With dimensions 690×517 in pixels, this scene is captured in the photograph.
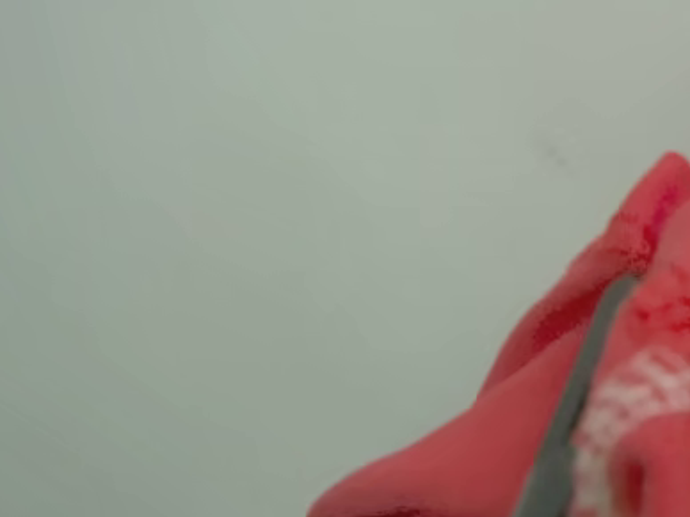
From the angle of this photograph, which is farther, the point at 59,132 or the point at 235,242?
the point at 235,242

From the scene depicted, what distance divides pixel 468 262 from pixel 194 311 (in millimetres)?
197

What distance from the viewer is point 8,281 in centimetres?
58.0

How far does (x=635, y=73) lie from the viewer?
668 millimetres

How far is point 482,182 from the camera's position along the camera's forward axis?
66.3cm

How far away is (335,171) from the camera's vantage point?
620 mm

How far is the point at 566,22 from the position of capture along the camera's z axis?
63.0 cm

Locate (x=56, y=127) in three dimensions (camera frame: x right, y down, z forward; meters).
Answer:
(-0.152, -0.074, 0.553)

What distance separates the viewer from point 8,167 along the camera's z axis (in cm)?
55.4

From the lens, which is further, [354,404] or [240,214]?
[354,404]

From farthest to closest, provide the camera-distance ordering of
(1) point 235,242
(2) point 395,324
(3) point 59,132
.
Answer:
(2) point 395,324 → (1) point 235,242 → (3) point 59,132

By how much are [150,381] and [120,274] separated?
81 millimetres

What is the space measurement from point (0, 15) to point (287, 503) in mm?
395

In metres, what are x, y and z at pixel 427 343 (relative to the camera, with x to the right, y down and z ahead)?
(0.065, 0.068, 0.709)

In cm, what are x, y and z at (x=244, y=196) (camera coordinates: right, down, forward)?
(-6.0, -4.0, 60.7)

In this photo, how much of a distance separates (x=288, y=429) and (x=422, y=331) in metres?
0.119

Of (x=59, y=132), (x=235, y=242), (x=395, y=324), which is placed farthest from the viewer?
(x=395, y=324)

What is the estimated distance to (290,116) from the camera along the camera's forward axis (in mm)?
594

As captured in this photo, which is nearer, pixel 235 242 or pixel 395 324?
pixel 235 242

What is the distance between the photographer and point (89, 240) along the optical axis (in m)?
0.587

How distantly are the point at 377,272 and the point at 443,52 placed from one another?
16.8 cm

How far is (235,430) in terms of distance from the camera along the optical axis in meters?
0.678

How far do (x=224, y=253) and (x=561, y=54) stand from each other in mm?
275
